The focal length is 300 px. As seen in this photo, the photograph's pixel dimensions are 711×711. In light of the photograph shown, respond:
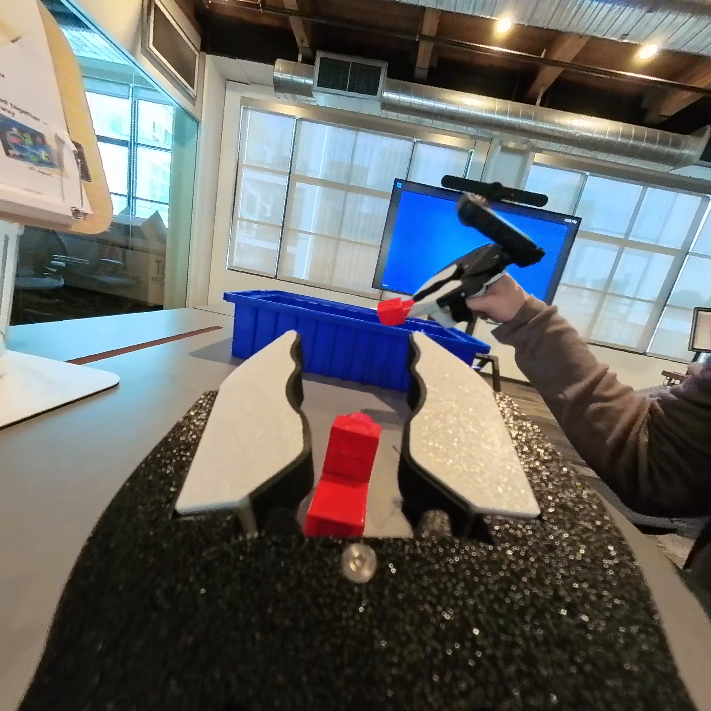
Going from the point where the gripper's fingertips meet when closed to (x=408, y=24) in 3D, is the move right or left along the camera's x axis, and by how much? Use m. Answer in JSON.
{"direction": "right", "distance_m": 0.485}

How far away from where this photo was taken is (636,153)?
304.2cm

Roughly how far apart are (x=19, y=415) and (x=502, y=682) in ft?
1.114

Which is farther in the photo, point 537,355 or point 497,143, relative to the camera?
point 497,143

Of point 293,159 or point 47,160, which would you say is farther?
point 293,159

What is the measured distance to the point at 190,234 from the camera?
151.61 inches

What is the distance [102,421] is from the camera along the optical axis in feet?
0.823

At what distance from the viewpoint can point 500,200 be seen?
8.457 feet

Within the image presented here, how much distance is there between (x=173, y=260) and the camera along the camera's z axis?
381.6cm

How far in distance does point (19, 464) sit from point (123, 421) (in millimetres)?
69

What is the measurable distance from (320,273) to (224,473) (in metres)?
4.353

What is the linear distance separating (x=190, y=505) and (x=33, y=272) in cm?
376.9

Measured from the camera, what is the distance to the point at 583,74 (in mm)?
3021

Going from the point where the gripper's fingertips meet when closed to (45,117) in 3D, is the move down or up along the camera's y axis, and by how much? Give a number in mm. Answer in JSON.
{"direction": "up", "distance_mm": 236}

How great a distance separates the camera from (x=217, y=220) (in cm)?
406.4

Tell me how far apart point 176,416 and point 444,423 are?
0.921 feet

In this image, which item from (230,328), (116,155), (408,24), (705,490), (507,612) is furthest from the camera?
(116,155)

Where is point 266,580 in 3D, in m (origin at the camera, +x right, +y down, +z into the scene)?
(-0.014, 0.036, 0.047)

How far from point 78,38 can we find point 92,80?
2.648 feet

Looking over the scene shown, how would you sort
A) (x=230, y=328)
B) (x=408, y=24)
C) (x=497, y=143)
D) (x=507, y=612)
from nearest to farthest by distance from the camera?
(x=507, y=612)
(x=230, y=328)
(x=408, y=24)
(x=497, y=143)

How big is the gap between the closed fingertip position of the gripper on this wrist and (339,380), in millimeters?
342

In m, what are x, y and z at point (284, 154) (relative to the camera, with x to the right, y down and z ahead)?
(-0.940, -2.662, 3.953)

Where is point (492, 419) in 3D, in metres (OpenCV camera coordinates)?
(0.038, 0.018, 0.083)

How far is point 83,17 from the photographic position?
2.224 metres

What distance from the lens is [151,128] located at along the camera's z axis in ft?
12.257

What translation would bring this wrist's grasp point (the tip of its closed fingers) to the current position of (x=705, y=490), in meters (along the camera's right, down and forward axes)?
(0.394, 0.161, 0.192)

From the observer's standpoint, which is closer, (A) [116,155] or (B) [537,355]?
(B) [537,355]
